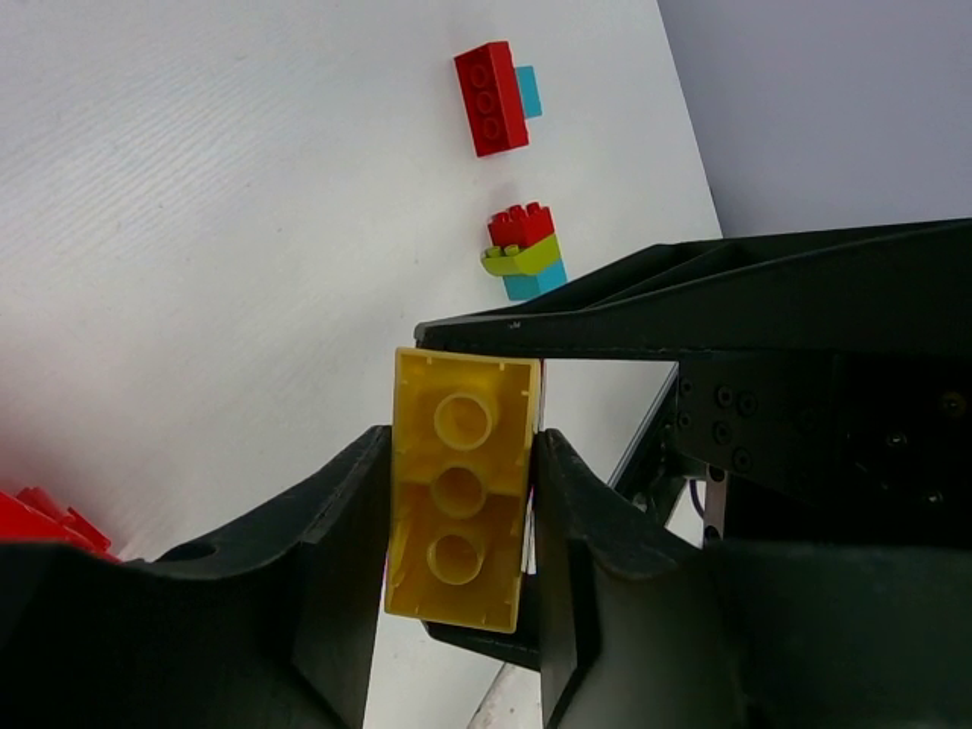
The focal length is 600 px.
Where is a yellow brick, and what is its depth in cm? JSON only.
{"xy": [463, 424], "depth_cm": 13.2}
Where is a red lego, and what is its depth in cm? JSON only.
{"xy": [488, 75], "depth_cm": 36.6}
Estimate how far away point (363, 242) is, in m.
0.337
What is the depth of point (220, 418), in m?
0.287
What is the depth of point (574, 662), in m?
0.067
